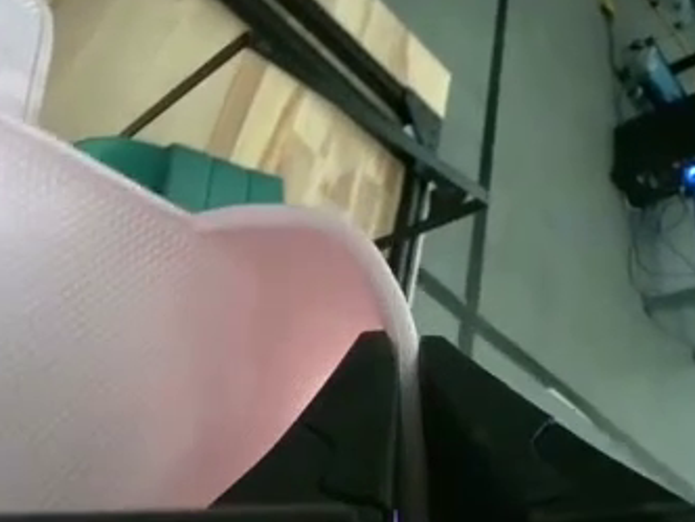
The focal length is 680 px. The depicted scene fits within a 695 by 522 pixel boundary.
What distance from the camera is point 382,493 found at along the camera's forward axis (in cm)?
6.3

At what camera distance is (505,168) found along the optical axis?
2701 mm

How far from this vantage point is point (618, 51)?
4037 millimetres

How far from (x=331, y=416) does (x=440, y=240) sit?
219.6cm

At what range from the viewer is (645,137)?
337.6 cm

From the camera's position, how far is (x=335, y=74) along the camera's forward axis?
64.6cm

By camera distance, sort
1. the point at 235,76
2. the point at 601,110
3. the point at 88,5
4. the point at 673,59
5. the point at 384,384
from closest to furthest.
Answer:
the point at 384,384 < the point at 88,5 < the point at 235,76 < the point at 601,110 < the point at 673,59

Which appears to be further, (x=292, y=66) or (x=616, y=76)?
(x=616, y=76)

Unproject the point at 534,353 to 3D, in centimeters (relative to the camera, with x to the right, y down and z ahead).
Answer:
(67.4, 33.0, 244.7)

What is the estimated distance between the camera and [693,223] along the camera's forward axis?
338.3cm

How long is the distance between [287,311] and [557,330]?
8.548 ft

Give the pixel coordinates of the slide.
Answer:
(379, 321)

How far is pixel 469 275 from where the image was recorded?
230.5 centimetres

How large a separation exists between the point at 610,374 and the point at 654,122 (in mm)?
1380

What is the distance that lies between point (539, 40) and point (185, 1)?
121.23 inches

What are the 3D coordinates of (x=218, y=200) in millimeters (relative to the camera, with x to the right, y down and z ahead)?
(-73, -35, 390)

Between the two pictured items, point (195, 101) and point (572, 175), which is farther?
point (572, 175)

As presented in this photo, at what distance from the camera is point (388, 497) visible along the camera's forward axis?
6.3 centimetres
